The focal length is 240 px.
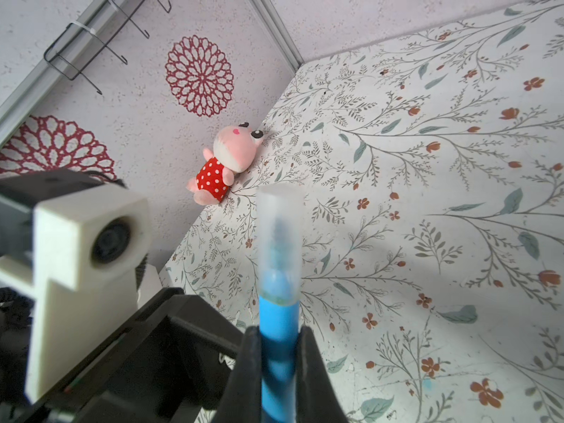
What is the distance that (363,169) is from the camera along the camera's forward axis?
0.343 metres

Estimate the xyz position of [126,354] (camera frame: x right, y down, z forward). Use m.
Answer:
(-0.072, 0.062, 0.110)

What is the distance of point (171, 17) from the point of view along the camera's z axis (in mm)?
514

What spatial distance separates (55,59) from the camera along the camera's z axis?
41.1cm

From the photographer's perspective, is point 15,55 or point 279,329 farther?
point 15,55

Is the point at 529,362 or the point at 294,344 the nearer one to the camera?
the point at 294,344

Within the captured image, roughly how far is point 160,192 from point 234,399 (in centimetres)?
62.4

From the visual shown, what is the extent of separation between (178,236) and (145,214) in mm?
595

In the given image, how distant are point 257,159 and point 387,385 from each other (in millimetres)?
448

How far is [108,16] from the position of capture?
43.3cm

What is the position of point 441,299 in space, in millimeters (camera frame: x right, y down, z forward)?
(144, 74, 217)

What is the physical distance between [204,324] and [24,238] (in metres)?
0.083

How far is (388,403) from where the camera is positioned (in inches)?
8.13

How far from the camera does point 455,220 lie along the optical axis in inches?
9.46

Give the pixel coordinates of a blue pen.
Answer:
(279,314)

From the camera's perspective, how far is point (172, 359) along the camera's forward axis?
0.438 feet

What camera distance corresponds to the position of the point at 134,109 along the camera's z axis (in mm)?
521

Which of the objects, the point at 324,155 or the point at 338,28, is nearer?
the point at 324,155
